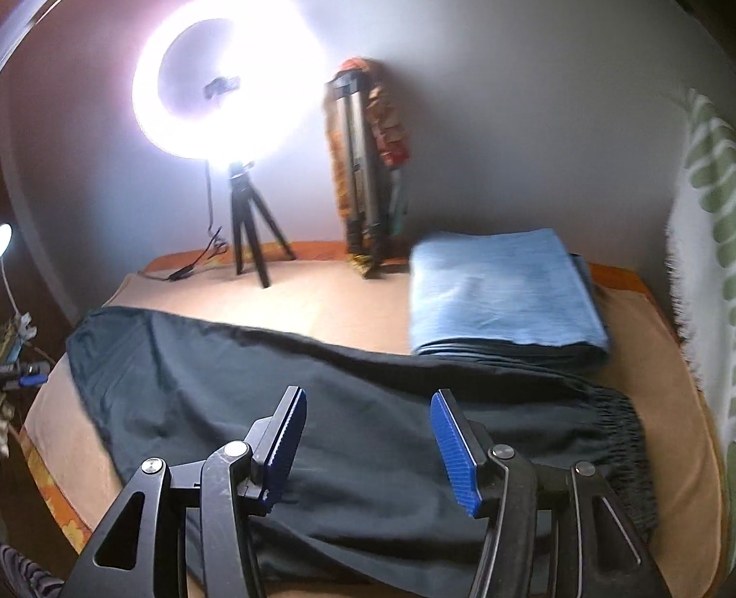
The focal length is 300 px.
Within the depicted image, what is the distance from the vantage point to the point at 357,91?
317 mm

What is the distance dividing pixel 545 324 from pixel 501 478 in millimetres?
267

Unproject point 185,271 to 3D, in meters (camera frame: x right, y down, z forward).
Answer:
(-0.371, -0.061, 0.515)

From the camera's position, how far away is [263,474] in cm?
6.5

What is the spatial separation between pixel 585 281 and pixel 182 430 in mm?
542

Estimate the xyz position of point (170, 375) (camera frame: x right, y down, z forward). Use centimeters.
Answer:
(-25.3, 9.4, 30.7)

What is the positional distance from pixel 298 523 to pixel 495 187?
0.495 metres

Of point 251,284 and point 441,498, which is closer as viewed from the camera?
point 441,498

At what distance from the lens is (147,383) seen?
0.979ft

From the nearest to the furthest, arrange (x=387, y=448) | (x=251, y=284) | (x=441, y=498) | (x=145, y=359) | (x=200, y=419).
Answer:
(x=441, y=498), (x=387, y=448), (x=200, y=419), (x=145, y=359), (x=251, y=284)

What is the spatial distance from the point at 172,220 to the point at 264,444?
0.698 metres

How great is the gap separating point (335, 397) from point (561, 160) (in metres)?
0.473

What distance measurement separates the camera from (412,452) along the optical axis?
207 mm

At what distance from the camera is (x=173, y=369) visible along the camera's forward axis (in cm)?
31.6

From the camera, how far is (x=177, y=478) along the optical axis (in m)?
0.059

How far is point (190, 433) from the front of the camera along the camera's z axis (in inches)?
9.52

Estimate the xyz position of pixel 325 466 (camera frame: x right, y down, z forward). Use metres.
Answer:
(-0.035, 0.138, 0.213)

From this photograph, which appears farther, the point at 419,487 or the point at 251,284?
the point at 251,284

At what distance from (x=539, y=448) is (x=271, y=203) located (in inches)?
21.12

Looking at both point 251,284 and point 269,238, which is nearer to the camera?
point 251,284

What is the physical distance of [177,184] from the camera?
50.5cm

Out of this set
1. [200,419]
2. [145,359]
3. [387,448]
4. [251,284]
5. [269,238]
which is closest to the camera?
[387,448]

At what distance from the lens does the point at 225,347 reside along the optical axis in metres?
0.339
